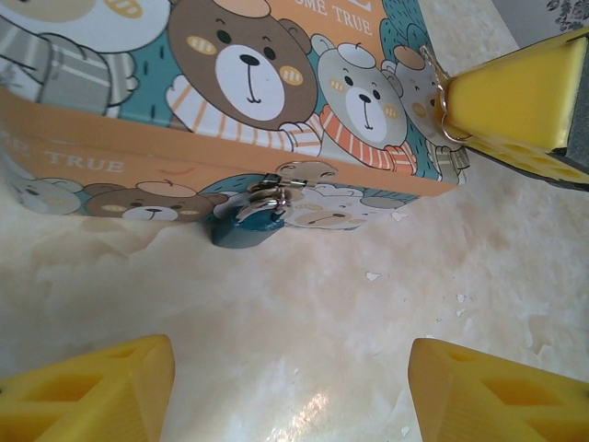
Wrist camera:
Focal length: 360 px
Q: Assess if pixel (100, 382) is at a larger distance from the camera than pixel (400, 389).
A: no
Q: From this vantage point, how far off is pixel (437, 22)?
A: Close to 38cm.
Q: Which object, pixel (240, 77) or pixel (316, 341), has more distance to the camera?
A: The farther one is pixel (316, 341).
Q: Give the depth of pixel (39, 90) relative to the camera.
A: Close to 7cm.
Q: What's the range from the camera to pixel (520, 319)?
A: 28cm from the camera.
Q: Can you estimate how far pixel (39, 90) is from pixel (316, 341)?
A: About 15cm, straight-line.
